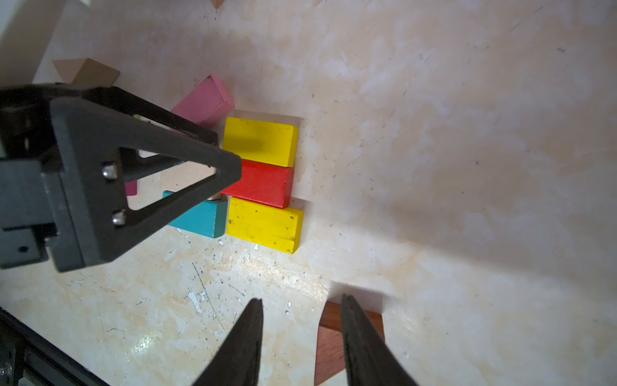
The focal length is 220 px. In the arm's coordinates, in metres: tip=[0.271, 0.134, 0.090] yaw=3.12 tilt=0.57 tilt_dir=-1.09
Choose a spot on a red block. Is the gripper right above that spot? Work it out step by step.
Red block: at (259, 183)
Going straight down, the gripper lands at: (332, 256)
Offset right in the image: about -0.056 m
Offset up in the image: about 0.054 m
Image right, in the arm's axes = (cos(yaw), sin(yaw)) = (cos(3.12), sin(3.12)) = (-1.000, 0.022)
Image up, in the arm's axes = (-sin(yaw), cos(yaw)) = (-0.022, -1.000)
Move = offset right * image right + offset up * image up = -0.056 * (-1.000, 0.022) + 0.054 * (-0.022, -1.000) = (0.055, -0.055) m
Goal = tip + move = (0.271, 0.134) + (0.055, -0.055) = (0.326, 0.079) m
Length of the move = sqrt(0.055^2 + (-0.055)^2) = 0.078 m
Lined up (within 0.02 m)? 0.078 >= 0.02, so no
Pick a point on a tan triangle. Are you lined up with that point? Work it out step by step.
Tan triangle: at (86, 71)
Going straight down, the gripper lands at: (332, 256)
Offset right in the image: about -0.239 m
Offset up in the image: about 0.158 m
Image right, in the arm's axes = (cos(yaw), sin(yaw)) = (cos(3.12), sin(3.12)) = (-1.000, 0.022)
Image up, in the arm's axes = (-sin(yaw), cos(yaw)) = (-0.022, -1.000)
Move = offset right * image right + offset up * image up = -0.239 * (-1.000, 0.022) + 0.158 * (-0.022, -1.000) = (0.236, -0.163) m
Goal = tip + move = (0.271, 0.134) + (0.236, -0.163) = (0.507, -0.029) m
Length of the move = sqrt(0.236^2 + (-0.163)^2) = 0.287 m
Lined up (within 0.02 m)? 0.287 >= 0.02, so no
